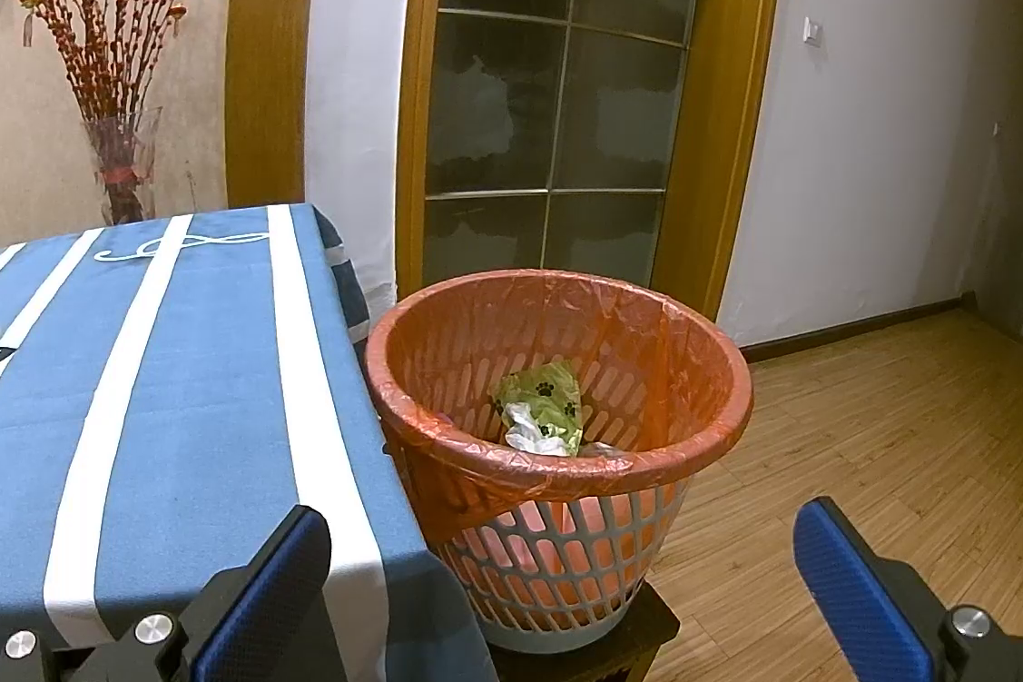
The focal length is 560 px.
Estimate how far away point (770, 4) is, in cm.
131.1
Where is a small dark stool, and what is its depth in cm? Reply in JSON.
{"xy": [647, 633], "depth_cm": 49.7}
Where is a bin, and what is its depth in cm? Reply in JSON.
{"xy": [421, 382], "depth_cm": 46.4}
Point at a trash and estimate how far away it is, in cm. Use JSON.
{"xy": [539, 407], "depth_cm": 54.5}
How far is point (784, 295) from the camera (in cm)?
196.7
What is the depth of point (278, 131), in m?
0.917
